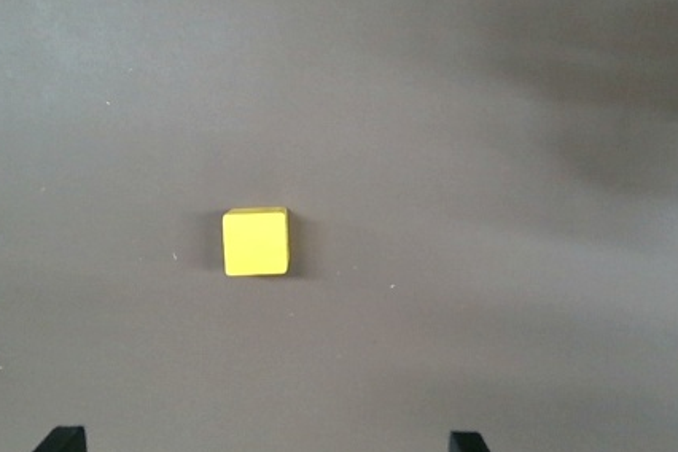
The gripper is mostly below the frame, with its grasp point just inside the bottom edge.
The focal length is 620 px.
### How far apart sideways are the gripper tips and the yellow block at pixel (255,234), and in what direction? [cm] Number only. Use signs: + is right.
-3.3

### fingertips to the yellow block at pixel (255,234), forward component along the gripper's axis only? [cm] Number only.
32.7

